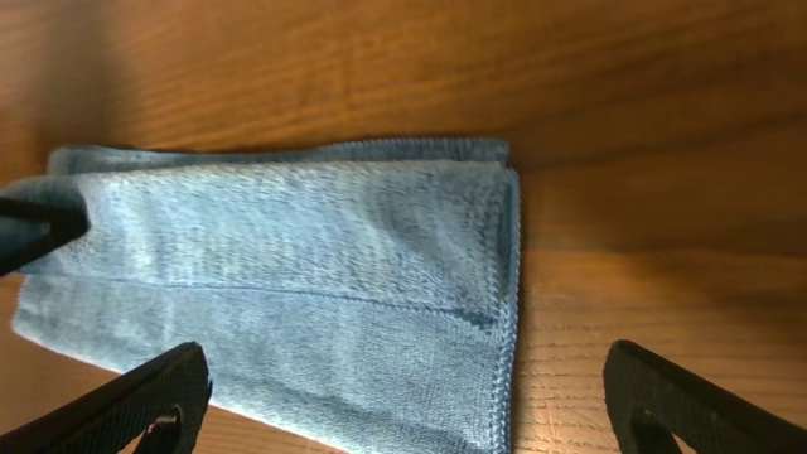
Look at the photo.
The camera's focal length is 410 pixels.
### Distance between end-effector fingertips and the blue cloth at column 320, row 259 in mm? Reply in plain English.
The gap is 81 mm.

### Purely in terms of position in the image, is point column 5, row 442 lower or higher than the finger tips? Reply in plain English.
Point column 5, row 442 is lower in the image.

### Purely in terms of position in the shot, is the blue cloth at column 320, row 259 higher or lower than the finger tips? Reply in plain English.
In the shot, the blue cloth at column 320, row 259 appears higher than the finger tips.

